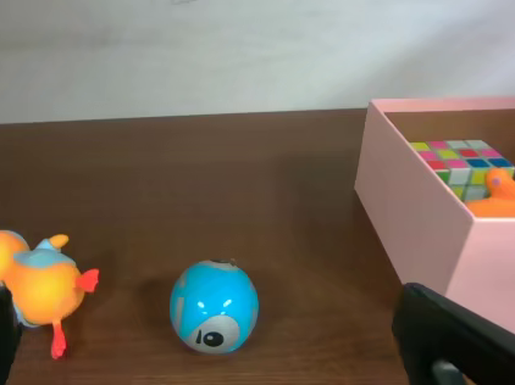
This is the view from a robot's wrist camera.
Would the orange toy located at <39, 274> get closer to the centre if the camera's view shifted right?
Answer: no
Assuming identical actual sizes, which would cover more pixels: the ball or the cube located at <461, 160>?
Answer: the ball
Which half, top or bottom, does the orange toy occupy after the frame is given a three-quarter turn clockwise?
Answer: bottom
In OpenGL-style texture coordinates with v = 0 at the bottom of the image, which has the greater v, the cube located at <461, 160> or the orange toy?
Answer: the cube
If the robot clears objects from right to left in the image, which does it pick first, the cube located at <461, 160> or the ball?
Answer: the cube
After rotating the image 360 degrees, does the ball appear to the left of the cube located at <461, 160>?
Answer: yes
